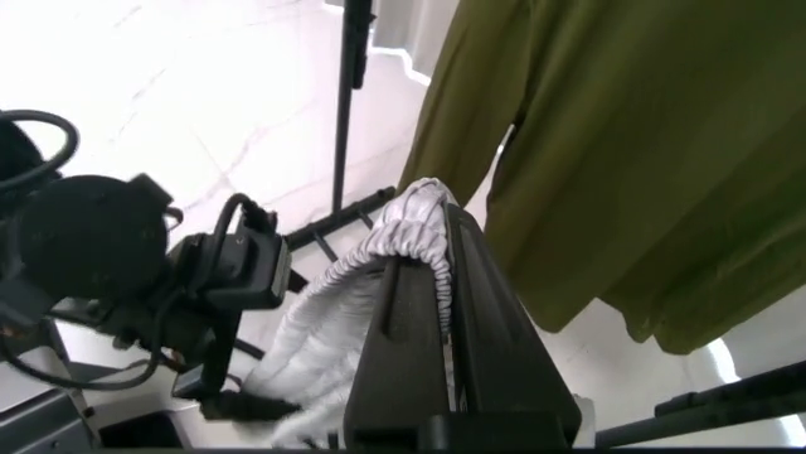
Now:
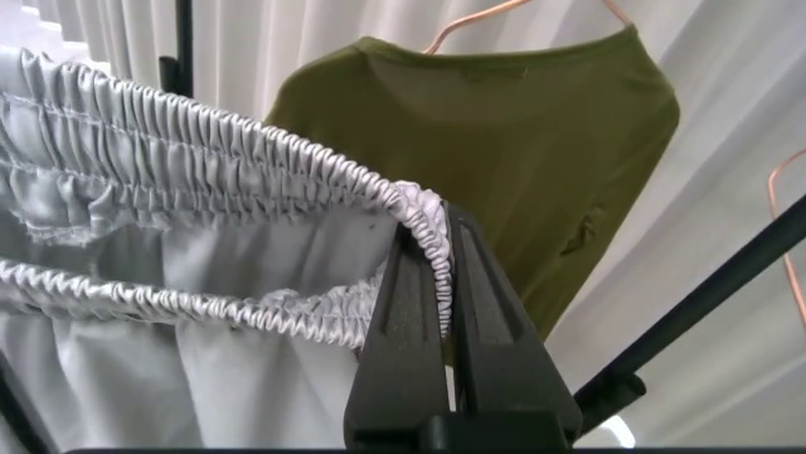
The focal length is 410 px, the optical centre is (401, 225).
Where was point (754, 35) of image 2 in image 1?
out of view
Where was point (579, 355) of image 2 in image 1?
[769, 323]
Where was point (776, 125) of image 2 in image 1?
out of view
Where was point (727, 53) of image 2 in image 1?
out of view
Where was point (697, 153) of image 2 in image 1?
out of view
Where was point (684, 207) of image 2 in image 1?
out of view
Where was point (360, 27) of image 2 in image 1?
out of view
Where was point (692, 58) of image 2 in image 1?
out of view
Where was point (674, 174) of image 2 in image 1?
out of view
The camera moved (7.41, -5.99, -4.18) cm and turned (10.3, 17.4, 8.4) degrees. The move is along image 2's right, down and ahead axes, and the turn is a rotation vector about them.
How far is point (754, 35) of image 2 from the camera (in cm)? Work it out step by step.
Match in image 1: out of view, so can't triangulate
Depth by eye ≈ 68.8 cm
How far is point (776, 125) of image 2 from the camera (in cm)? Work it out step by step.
Match in image 1: out of view, so can't triangulate
Depth by eye ≈ 72.9 cm
